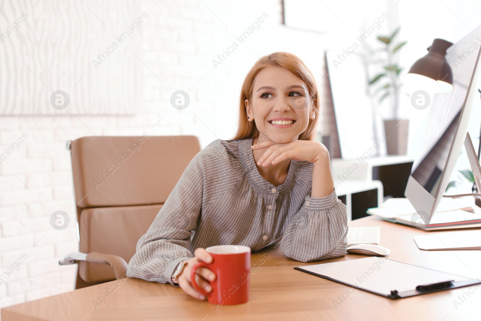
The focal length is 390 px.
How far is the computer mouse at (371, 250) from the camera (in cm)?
104.0
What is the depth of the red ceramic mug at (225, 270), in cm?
67.4
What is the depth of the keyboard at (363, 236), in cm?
124.0
